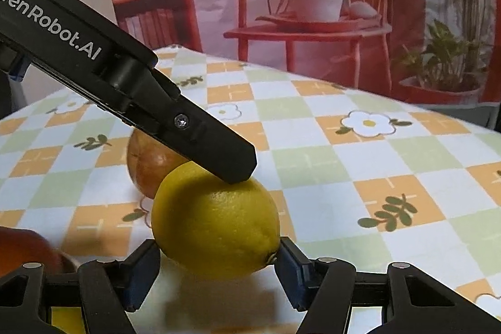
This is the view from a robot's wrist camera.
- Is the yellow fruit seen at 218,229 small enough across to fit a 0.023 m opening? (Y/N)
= N
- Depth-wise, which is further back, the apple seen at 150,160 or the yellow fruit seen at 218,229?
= apple
